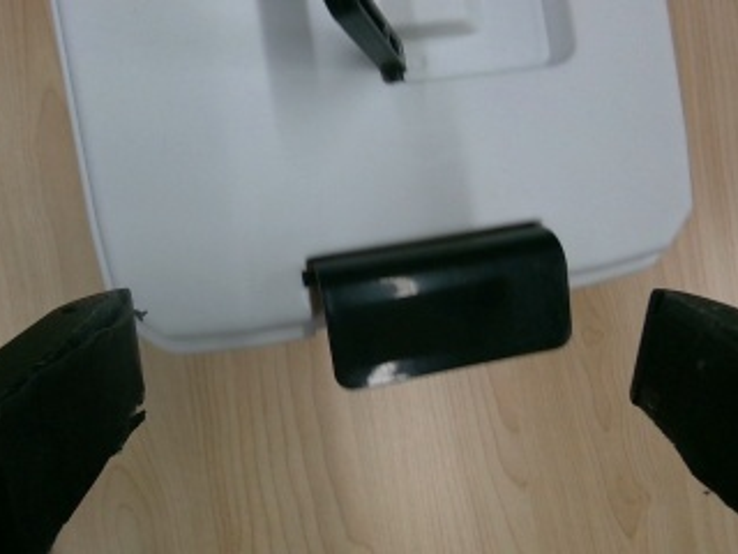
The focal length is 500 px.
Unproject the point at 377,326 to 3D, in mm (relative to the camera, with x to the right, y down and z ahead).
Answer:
(2, 13, 132)

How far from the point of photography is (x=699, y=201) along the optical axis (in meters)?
0.322

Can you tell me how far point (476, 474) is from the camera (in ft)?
0.971

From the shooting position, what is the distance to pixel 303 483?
278 millimetres

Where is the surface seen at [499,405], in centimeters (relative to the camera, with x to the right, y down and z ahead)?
(7.6, 7.5, 29.9)

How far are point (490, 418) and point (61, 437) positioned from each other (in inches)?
10.47

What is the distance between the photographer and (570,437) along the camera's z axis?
0.306m

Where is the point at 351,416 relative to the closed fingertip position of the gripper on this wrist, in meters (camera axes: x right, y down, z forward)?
(-0.013, 0.072, 0.171)

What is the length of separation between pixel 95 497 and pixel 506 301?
0.246 metres

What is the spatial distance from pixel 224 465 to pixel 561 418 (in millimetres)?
198

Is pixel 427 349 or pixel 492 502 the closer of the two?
pixel 427 349

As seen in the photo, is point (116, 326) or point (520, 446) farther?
point (520, 446)

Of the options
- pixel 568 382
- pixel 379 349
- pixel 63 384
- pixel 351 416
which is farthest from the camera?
pixel 568 382

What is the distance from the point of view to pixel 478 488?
29.6 cm

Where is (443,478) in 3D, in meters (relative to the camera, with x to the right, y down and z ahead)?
(0.043, 0.117, 0.292)

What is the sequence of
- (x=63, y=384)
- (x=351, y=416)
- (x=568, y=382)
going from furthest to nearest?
(x=568, y=382) → (x=351, y=416) → (x=63, y=384)

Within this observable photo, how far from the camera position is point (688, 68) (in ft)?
1.056

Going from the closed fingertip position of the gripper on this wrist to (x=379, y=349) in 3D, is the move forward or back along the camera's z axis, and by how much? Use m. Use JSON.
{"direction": "forward", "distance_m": 0.019}

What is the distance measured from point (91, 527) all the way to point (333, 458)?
0.439ft

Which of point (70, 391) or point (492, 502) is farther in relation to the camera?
point (492, 502)

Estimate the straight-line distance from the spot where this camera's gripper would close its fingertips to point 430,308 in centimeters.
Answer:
2.5

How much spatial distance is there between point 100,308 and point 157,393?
8.24 inches

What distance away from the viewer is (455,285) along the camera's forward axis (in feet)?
0.445

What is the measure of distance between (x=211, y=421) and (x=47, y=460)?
221 mm

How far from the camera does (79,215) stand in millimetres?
260

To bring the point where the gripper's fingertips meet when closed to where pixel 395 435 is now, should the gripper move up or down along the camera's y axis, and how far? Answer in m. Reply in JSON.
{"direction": "down", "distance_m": 0.084}

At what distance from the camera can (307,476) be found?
0.279m
